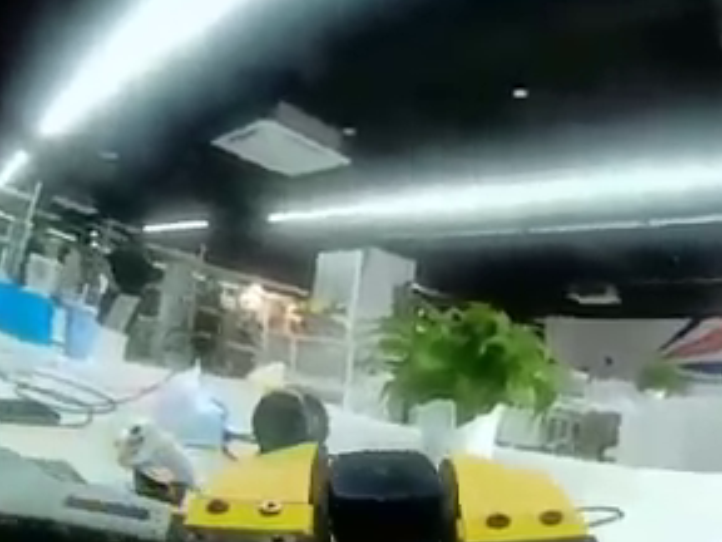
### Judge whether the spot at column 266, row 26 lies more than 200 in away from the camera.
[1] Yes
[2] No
[2]

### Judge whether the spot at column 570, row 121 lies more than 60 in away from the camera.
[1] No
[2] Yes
[2]

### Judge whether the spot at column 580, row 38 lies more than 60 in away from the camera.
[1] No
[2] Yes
[2]

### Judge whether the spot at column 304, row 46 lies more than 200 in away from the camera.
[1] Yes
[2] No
[2]

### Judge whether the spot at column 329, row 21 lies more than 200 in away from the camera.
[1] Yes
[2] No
[2]

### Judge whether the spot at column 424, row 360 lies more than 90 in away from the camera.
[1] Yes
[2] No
[2]

